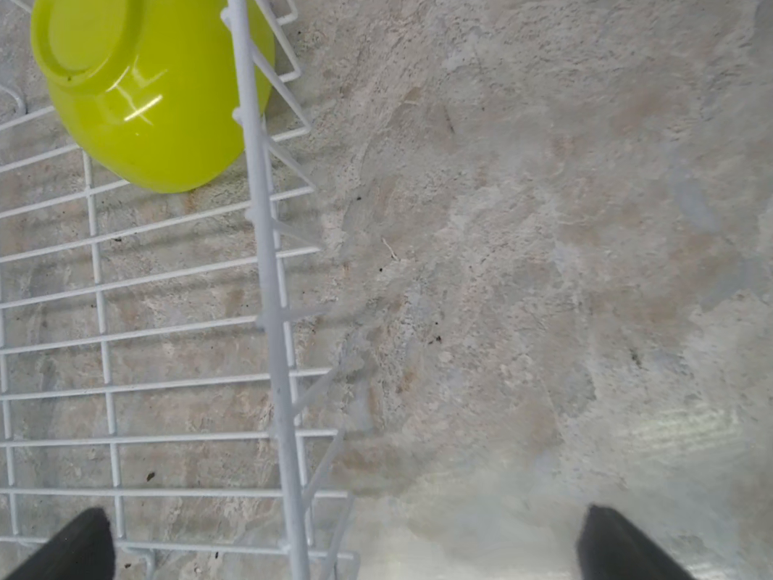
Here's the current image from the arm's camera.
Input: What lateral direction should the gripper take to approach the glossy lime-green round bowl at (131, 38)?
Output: left
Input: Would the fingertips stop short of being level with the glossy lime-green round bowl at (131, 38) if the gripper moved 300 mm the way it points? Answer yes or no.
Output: no
